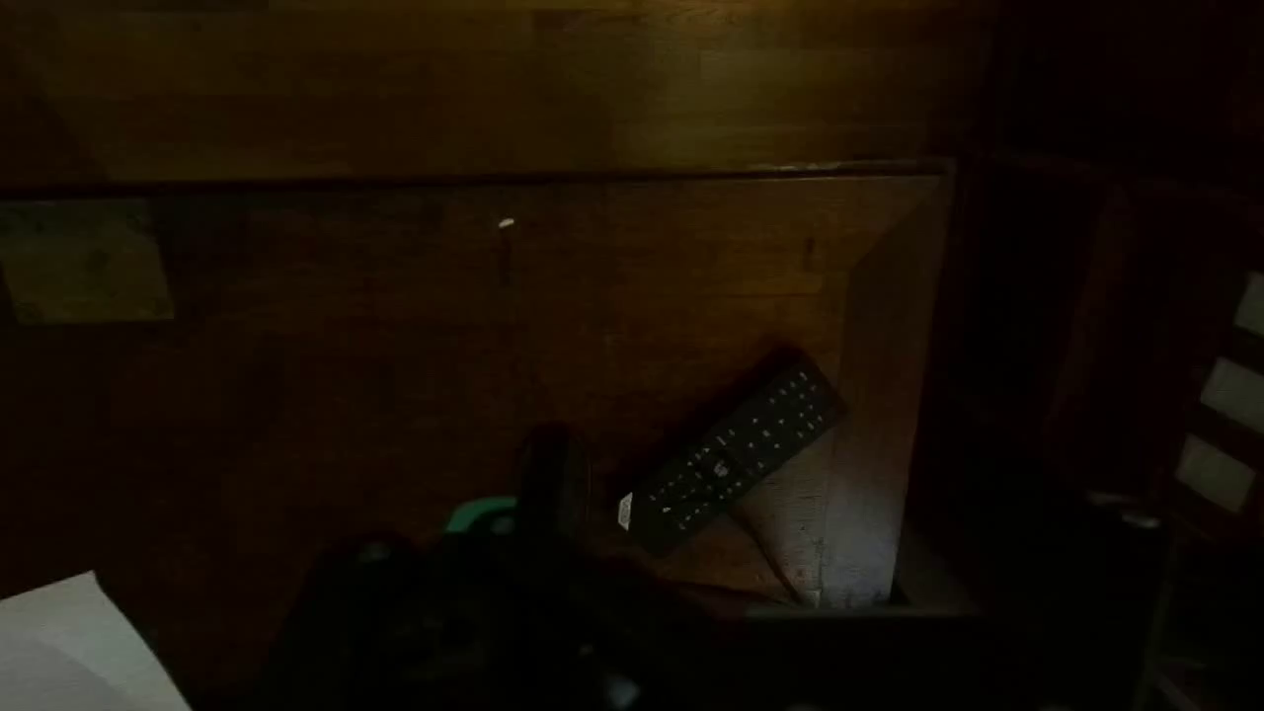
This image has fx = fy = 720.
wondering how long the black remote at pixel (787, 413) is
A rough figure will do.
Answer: About 16 centimetres
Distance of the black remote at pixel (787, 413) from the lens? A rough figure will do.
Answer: About 45 centimetres
